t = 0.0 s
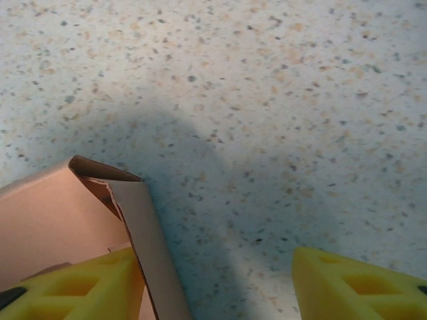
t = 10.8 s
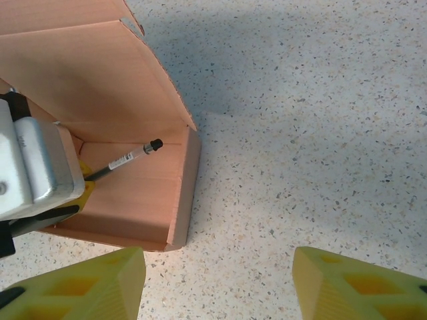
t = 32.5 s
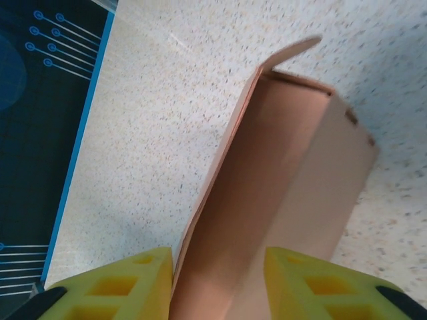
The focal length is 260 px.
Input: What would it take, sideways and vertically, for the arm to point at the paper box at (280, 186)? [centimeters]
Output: right 2.4; up 2.0
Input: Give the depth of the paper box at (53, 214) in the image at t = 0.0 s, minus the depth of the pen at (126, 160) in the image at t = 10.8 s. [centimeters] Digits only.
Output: -13.5
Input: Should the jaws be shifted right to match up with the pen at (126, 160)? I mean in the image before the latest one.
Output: no
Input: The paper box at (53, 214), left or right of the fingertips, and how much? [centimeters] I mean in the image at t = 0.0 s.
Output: left 5.5
